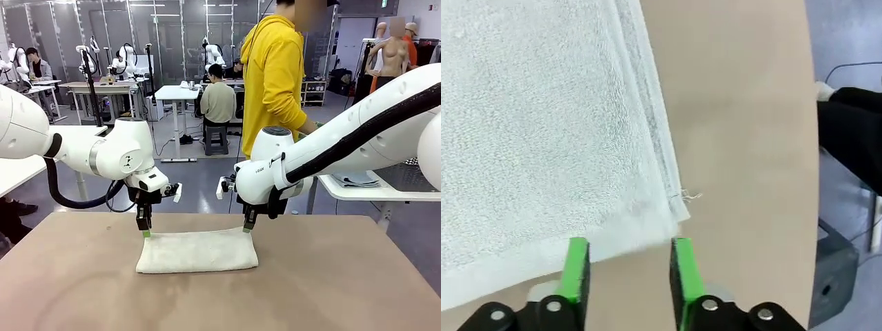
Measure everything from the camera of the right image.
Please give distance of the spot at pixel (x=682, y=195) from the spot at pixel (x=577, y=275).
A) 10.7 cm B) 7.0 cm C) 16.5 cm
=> A)
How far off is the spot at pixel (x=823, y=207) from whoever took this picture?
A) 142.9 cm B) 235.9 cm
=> A)
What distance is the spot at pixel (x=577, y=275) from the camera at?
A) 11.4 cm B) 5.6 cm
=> A)
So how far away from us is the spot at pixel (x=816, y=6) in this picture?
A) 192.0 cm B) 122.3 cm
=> B)
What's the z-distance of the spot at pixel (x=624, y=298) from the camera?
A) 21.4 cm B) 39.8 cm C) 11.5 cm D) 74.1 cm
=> A)
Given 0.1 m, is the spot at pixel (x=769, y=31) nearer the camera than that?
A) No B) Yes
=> A)
